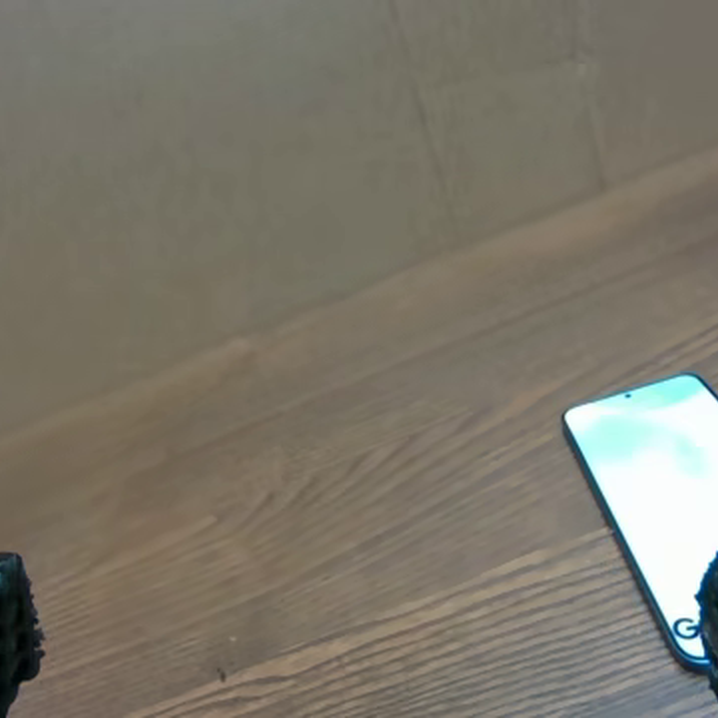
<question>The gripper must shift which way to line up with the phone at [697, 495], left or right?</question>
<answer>Looks like right.</answer>
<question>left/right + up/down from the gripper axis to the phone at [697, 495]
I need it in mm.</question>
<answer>You'd move 155 mm right and 106 mm down.</answer>
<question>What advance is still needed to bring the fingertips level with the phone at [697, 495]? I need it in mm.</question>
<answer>About 158 mm, forward only.</answer>
